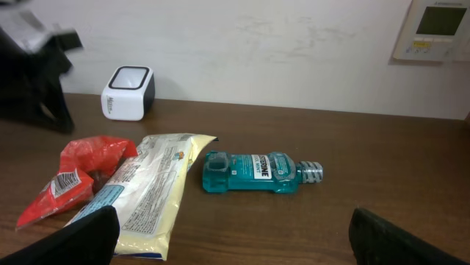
Query: How far is the barcode at 66,180 from my fingertips? Use inches.
Result: 11.3
Query: How far left/right must the TCP travel to sit in line with the bottle at 258,172? Use inches. Use signs: + is right.
Result: 1.4
Query: Tell me how much farther the gripper must advance to line up with the bottle at 258,172. Use inches.
Result: 8.2
